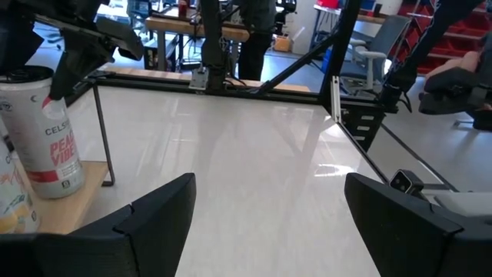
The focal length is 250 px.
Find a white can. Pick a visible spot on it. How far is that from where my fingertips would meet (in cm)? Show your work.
Where the fingertips would meet: pixel (271, 184), depth ≈ 11.0 cm
White can: pixel (34, 118), depth ≈ 26.0 cm
Forward = object depth − fingertip depth = 26.0 − 11.0 = 15.0 cm
Right of the fingertips ≈ -23.5 cm
Down from the fingertips ≈ -4.3 cm
Total distance = √(forward² + right² + down²) = √(15.0² + (-23.5)² + (-4.3)²) = 28.2 cm
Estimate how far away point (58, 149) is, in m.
0.291
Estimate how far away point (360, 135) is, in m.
1.011
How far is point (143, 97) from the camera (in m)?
0.718
